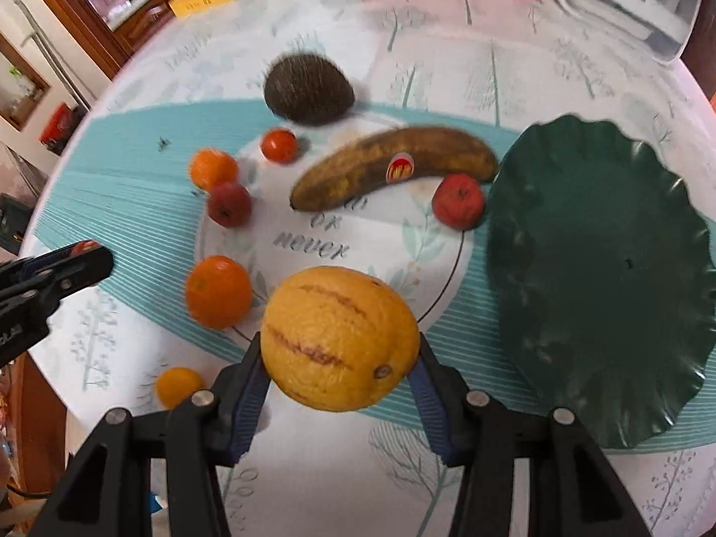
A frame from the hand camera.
If this photo were rotated 90 degrees counterclockwise, would the small yellow fruit near 180,386 be above or below the yellow melon? Return JSON. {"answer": "below"}
Cropping steadily from the left border, which object starts losing pixels first: the printed circle or the small yellow fruit near 180,386? Return JSON. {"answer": "the small yellow fruit"}
Pulled directly away from the camera, would the small yellow fruit near 180,386 lead the way ahead of the yellow melon? Return JSON. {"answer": "yes"}
If the robot collected items in top-down order as shown in the photo, which of the yellow melon or the printed circle would be collected later? Return JSON. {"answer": "the yellow melon"}
If pixels are streamed from the bottom row upward, does the printed circle arrive after the yellow melon? Return JSON. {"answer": "yes"}
